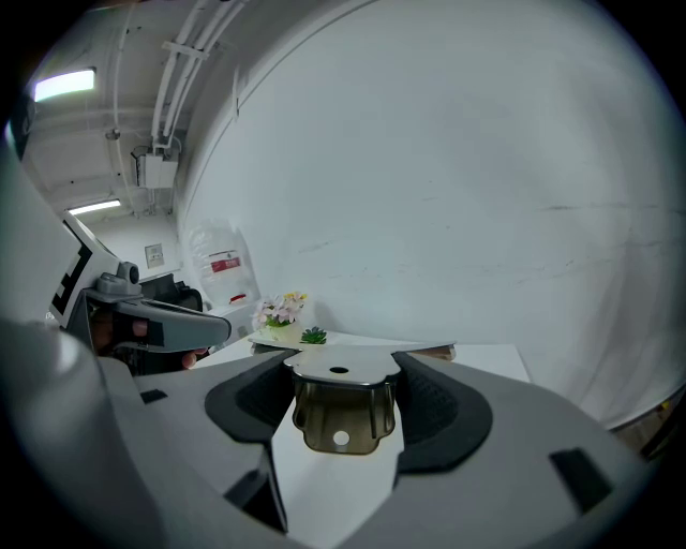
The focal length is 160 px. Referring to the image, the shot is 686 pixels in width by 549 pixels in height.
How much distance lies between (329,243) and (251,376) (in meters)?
0.504

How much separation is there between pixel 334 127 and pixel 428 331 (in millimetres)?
709

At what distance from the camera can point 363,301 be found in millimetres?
526

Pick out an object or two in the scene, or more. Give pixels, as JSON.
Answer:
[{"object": "bent metal bracket", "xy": [342, 409]}]

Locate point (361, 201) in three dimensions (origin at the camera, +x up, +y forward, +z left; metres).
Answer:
(0.213, 0.448, -0.048)

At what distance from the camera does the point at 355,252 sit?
50.1cm

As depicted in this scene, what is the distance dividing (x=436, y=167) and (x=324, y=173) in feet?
1.139

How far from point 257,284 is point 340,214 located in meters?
0.693

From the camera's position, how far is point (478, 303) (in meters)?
0.340

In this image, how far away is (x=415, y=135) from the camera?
322 mm

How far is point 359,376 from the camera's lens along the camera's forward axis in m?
0.076

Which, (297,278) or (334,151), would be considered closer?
(334,151)

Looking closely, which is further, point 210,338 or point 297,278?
point 297,278

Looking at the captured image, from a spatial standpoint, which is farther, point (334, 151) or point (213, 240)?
point (213, 240)

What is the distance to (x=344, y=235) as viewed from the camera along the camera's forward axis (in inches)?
19.95

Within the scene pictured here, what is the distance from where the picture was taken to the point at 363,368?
8.8cm

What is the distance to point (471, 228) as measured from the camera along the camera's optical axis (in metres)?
0.318

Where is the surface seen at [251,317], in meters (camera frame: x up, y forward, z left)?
(-0.262, 0.866, 0.556)
